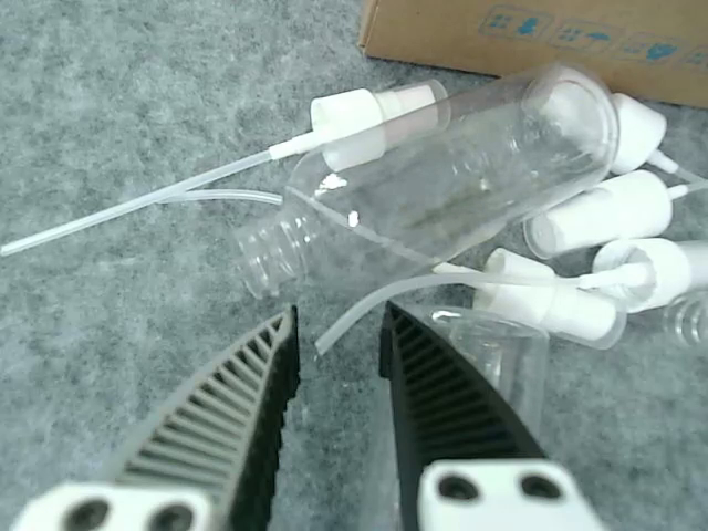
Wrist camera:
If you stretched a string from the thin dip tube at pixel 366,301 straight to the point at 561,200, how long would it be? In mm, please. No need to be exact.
Somewhere around 73 mm.

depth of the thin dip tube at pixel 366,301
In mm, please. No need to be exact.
Around 170 mm.

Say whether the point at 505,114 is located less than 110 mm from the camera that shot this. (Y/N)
N.

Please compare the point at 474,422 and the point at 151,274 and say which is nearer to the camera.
It's the point at 474,422.

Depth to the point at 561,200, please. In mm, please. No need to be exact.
Its depth is about 166 mm.

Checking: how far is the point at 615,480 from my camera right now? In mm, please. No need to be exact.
167 mm, roughly.

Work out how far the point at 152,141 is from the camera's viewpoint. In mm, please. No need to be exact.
Roughly 172 mm.

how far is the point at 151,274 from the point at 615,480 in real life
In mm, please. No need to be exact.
Around 169 mm, point to point.

